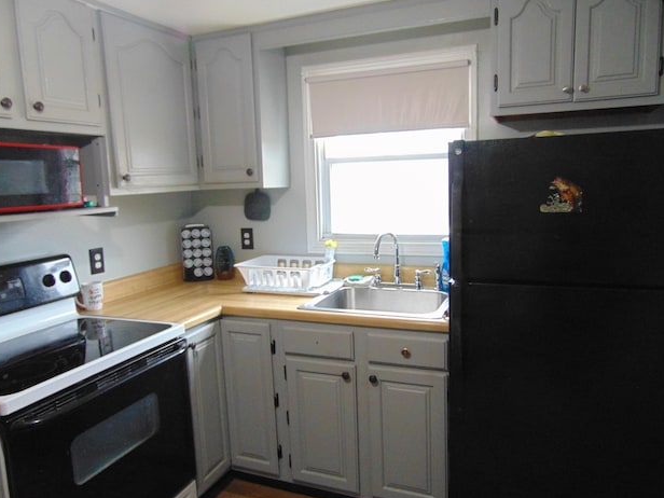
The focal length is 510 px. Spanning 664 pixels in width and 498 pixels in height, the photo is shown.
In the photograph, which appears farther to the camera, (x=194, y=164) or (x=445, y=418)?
(x=194, y=164)

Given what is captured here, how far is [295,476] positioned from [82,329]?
113cm

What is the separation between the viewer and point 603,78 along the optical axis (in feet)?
6.35

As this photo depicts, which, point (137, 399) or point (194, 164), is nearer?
point (137, 399)

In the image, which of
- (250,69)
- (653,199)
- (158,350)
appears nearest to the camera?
(653,199)

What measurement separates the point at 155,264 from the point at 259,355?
89 cm

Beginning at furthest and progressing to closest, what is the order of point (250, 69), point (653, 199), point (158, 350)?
point (250, 69)
point (158, 350)
point (653, 199)

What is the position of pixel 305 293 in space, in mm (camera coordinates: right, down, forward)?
(-126, 213, 2439)

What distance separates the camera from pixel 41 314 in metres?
2.03

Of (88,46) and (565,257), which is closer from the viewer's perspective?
(565,257)

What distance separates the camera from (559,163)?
163cm

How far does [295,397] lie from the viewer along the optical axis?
2238mm

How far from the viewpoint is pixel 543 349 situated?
5.62 feet

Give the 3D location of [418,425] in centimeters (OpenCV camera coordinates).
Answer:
(34, 70, 203)

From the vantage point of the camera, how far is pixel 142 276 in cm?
266

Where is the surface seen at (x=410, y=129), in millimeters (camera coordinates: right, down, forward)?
(381, -582, 2505)

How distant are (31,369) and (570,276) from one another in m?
1.73

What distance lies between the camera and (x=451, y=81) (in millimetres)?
2410

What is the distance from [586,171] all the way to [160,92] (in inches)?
74.3

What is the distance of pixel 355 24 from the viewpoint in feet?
7.71

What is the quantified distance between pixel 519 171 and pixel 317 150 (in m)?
1.33

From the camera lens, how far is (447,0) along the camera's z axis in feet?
7.18

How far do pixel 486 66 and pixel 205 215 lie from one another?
1.74 metres
